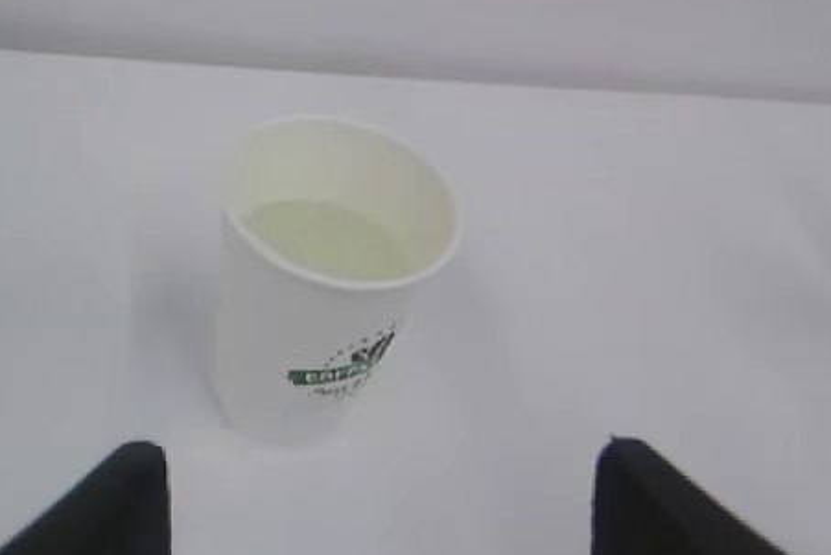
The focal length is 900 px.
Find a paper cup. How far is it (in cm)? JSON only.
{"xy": [306, 327], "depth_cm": 29.2}
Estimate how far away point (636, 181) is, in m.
0.56
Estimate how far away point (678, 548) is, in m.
0.09
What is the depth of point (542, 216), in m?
0.51
